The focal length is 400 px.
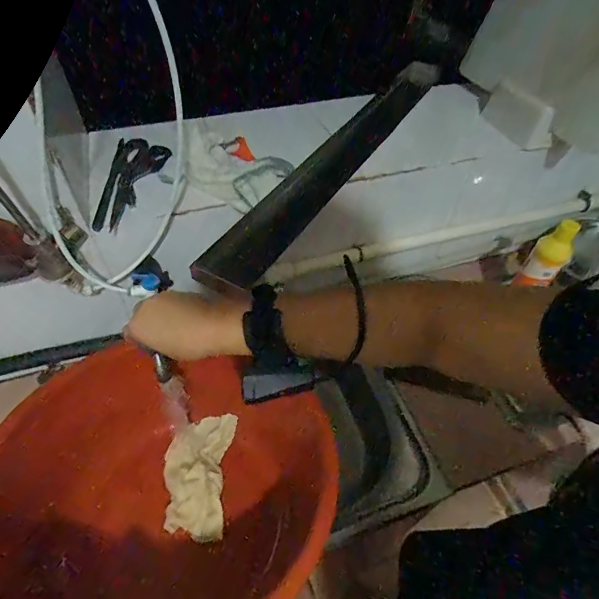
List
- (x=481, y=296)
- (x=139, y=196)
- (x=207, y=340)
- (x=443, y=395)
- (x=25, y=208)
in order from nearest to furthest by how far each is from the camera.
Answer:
(x=207, y=340) < (x=25, y=208) < (x=139, y=196) < (x=443, y=395) < (x=481, y=296)

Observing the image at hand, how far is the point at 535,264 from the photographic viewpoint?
2.223 feet

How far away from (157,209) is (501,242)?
2.401 feet

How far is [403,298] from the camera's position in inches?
29.18

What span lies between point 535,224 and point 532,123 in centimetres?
30.5

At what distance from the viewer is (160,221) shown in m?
0.539

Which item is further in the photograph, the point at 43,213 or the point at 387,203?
the point at 387,203

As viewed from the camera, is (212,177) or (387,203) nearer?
(212,177)

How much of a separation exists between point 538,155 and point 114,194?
72.3 centimetres

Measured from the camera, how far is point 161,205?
55.0 cm

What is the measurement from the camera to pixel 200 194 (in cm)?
57.9

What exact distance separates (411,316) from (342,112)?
0.378 metres

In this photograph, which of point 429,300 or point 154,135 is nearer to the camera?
point 154,135

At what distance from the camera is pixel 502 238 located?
2.900 feet

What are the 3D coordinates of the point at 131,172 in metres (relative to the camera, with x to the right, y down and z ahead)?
(-0.247, -0.188, 0.595)

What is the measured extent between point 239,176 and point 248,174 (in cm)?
1.3

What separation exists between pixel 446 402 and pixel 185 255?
46.0 cm

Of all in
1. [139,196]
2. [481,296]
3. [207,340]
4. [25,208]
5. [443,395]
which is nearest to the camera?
[207,340]

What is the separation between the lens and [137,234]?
54.1 centimetres

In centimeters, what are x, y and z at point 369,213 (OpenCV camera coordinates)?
(12.5, -15.3, 72.3)

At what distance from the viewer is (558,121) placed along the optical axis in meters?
0.660

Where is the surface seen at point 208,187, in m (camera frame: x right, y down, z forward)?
(-0.129, -0.158, 0.572)

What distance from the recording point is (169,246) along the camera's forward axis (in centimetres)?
59.8
